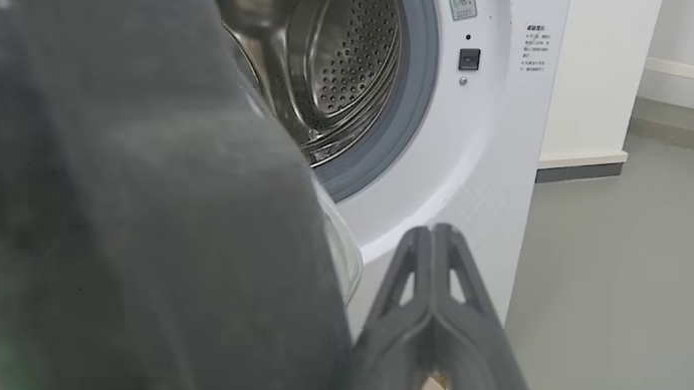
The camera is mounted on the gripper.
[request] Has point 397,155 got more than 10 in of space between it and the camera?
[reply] Yes.
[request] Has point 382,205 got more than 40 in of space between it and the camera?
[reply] No.
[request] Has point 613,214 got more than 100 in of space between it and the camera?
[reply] No.
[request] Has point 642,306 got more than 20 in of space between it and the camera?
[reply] Yes.
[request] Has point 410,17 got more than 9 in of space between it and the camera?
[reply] Yes.
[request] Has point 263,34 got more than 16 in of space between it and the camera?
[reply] Yes.
